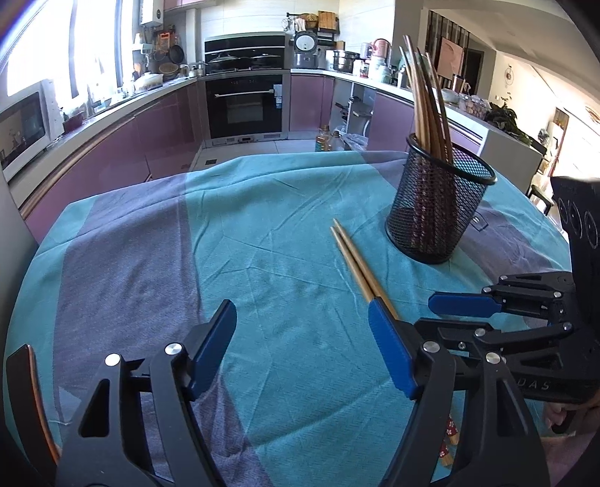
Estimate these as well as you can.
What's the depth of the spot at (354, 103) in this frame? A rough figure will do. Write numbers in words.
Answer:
one thousand four hundred sixty-six millimetres
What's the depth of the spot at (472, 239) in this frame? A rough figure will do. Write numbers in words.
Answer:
two hundred nineteen millimetres
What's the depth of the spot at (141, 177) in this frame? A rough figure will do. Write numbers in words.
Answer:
seven hundred ninety-eight millimetres
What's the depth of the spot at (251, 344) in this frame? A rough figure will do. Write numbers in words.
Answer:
one hundred thirty-four millimetres
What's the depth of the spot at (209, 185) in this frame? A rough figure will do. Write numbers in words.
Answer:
two hundred fifty-one millimetres
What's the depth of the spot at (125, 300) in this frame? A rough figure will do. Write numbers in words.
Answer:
one hundred forty-two millimetres
